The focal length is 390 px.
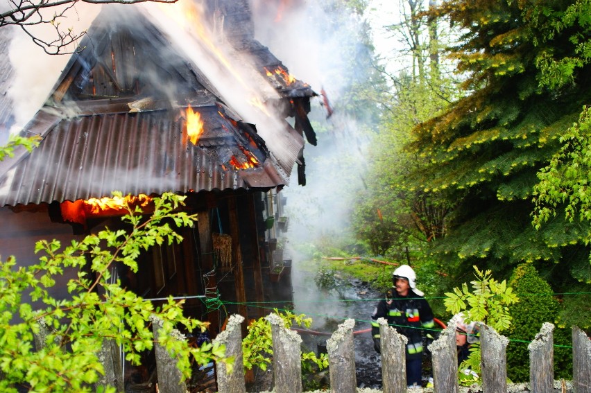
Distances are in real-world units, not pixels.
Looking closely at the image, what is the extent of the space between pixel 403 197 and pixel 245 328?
25.4 feet

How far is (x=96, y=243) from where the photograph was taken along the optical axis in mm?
2361

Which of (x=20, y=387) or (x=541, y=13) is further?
(x=541, y=13)

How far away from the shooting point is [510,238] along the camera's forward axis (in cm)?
664

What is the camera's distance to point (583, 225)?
566cm

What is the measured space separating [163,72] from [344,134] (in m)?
22.6

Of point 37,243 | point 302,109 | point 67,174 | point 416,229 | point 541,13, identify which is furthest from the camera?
point 416,229

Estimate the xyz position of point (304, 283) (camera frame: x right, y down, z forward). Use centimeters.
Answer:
(36, 333, 1507)

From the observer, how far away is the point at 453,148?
23.0ft

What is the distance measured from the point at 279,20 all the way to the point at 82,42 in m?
11.3

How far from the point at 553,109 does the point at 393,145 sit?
275 inches

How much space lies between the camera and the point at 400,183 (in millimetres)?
12430

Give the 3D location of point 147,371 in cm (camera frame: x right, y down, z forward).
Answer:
(-262, 311, 696)

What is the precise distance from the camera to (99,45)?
5770 millimetres

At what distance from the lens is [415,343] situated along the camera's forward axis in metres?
5.06

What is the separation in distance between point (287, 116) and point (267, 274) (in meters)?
4.41

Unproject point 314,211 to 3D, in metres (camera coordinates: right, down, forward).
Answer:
(1.17, 0.90, 24.17)

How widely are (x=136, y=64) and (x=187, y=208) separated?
2311 millimetres

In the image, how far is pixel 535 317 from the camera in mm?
5109

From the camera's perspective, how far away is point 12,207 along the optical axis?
4.87m

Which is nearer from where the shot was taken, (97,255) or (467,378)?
(97,255)

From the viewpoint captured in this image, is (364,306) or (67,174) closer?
(67,174)

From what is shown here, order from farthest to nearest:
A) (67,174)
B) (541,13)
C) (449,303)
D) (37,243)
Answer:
(541,13), (67,174), (449,303), (37,243)
